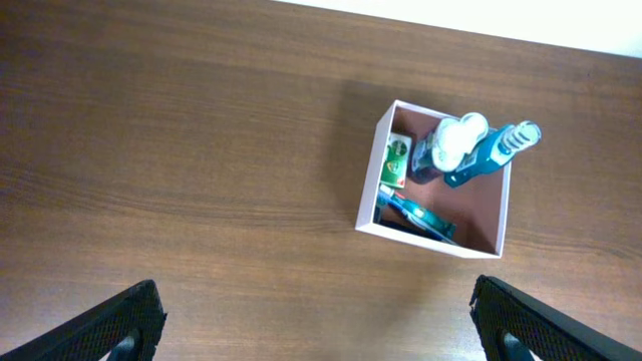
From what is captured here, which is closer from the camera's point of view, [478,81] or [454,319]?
[454,319]

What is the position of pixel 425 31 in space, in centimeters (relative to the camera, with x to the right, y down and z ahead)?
(20.1, -29.3, 63.4)

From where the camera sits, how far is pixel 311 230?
517 mm

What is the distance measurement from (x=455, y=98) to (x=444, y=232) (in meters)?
0.25

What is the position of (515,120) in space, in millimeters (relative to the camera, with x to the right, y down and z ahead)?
(363, -114, 611)

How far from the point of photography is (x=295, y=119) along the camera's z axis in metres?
0.56

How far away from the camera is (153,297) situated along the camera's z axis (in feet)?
0.30

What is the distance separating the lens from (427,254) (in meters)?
0.53

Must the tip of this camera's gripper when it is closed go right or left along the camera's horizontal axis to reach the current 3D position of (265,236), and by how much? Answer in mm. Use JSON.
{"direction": "left", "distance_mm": 88}

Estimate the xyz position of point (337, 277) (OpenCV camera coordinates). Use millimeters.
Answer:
(23, 149, 505)

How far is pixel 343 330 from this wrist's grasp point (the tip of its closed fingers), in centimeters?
43.7

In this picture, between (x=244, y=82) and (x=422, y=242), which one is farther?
(x=244, y=82)

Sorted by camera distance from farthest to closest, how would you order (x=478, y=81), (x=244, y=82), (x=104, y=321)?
(x=478, y=81)
(x=244, y=82)
(x=104, y=321)

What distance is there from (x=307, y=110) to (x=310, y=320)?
0.34m

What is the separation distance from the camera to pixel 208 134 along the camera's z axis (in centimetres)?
53.3

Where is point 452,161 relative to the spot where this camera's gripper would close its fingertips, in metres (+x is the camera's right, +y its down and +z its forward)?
(0.185, -0.061, 0.364)

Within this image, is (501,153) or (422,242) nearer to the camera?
(501,153)

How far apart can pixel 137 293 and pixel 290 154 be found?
0.46 m

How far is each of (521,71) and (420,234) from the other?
15.60 inches

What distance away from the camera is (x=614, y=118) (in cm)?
64.0

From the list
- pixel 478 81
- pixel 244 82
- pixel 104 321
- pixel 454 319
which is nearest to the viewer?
pixel 104 321

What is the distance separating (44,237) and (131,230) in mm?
120

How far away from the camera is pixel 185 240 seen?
49.0 centimetres

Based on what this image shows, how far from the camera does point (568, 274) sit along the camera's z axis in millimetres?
552

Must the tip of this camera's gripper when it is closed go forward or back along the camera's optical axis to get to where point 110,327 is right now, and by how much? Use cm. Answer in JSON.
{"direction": "back", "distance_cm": 2.3}

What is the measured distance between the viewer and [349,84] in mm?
586

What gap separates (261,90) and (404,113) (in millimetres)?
245
